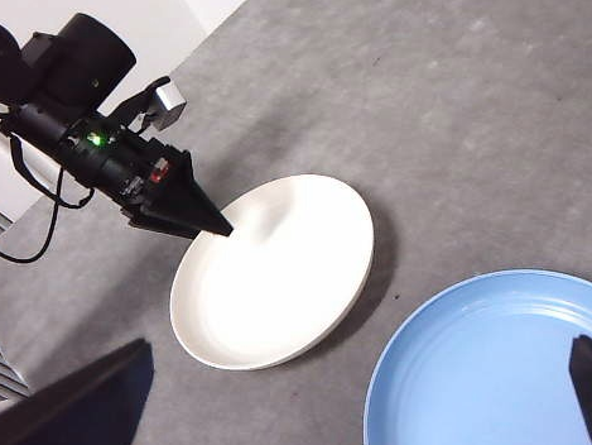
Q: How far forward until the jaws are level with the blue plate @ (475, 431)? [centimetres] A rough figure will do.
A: 19 centimetres
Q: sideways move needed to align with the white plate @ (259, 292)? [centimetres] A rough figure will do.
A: 9 centimetres left
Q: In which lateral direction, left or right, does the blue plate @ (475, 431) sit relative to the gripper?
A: right
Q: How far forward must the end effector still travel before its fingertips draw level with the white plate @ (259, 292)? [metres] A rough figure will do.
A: 0.35 metres
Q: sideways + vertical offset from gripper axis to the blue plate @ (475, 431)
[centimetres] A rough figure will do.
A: 7 centimetres right and 19 centimetres down
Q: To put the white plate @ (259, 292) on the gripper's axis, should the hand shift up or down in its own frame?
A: down
